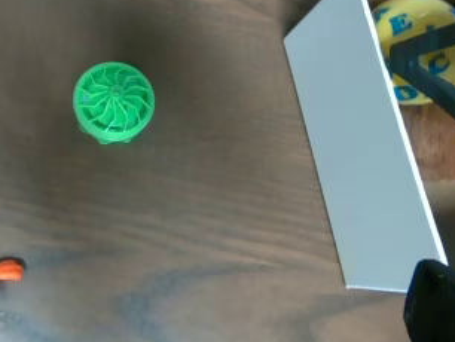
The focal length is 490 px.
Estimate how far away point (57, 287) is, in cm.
29.3
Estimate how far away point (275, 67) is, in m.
0.367
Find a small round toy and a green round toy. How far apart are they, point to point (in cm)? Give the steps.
Small round toy: at (409, 15), depth: about 29.2 cm
Green round toy: at (112, 91), depth: about 30.3 cm
Gap across the image: about 18.7 cm
Depth gap = 30.3 - 29.2 = 1.1 cm
Total distance = sqrt(gap across the image^2 + depth gap^2) = sqrt(18.7^2 + 1.1^2) = 18.7 cm
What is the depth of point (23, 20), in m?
0.338
